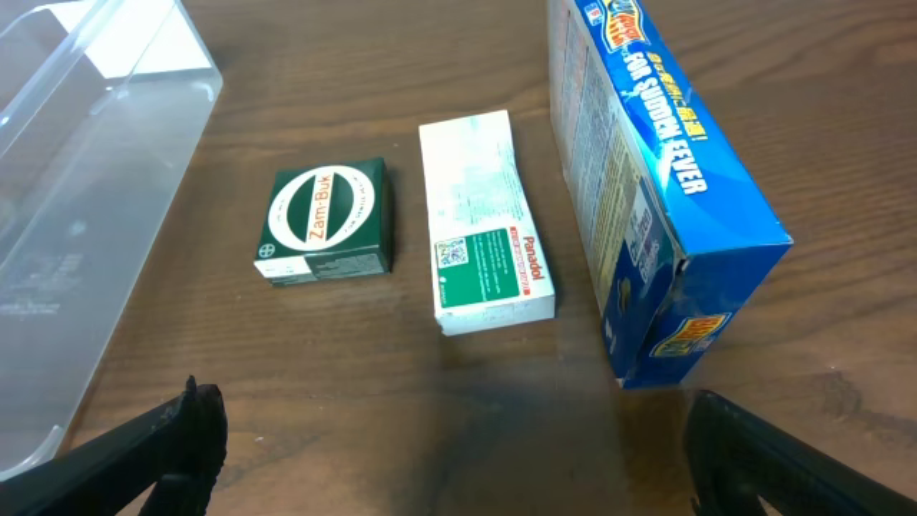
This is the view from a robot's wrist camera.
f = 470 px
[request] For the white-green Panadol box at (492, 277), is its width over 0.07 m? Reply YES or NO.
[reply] NO
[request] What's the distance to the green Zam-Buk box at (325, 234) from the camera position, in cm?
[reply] approximately 22.7 cm
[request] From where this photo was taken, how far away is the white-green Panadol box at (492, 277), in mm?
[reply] approximately 201 mm
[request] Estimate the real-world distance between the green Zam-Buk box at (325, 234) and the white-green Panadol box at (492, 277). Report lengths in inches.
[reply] approximately 3.4 in
